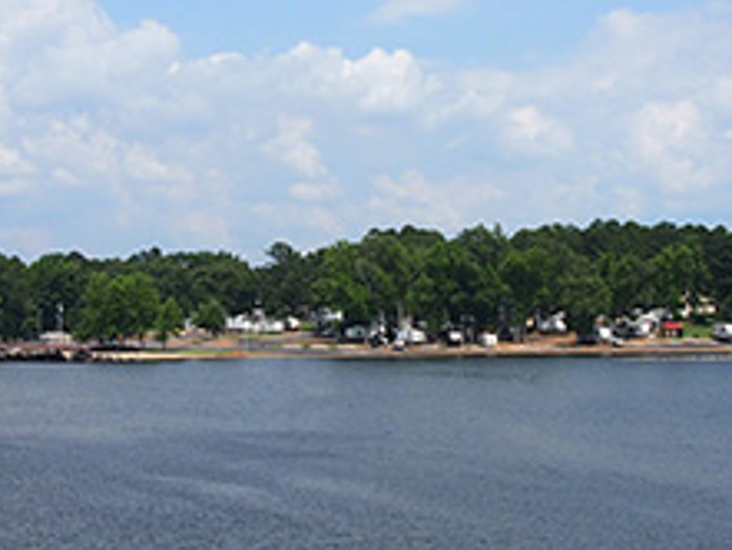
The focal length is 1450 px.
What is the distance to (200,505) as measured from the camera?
56.0 metres

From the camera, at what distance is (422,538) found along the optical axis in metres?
47.6

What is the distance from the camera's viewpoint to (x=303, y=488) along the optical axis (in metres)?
59.8

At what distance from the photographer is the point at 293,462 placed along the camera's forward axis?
2717 inches
